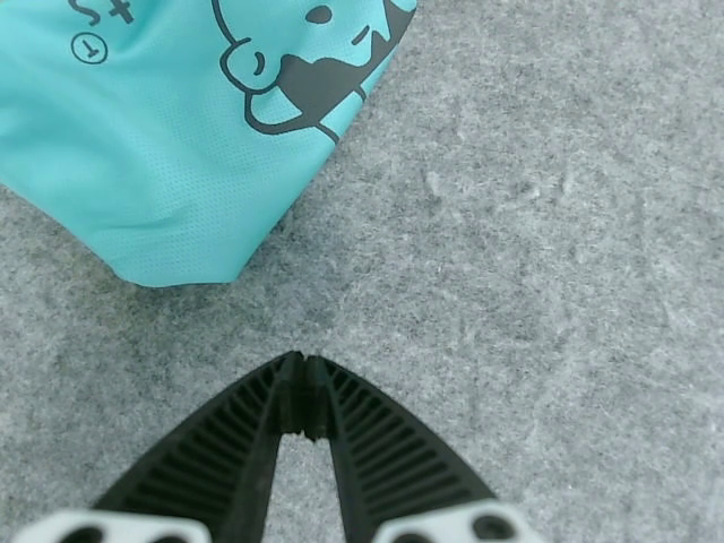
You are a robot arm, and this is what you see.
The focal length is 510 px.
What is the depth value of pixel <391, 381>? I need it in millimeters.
That's 188 mm.
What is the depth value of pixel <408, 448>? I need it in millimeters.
That's 91 mm.
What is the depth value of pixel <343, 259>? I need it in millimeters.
That's 199 mm.
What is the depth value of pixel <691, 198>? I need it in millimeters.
That's 205 mm.
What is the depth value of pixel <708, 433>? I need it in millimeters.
That's 183 mm.
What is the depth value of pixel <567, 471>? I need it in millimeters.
That's 181 mm.
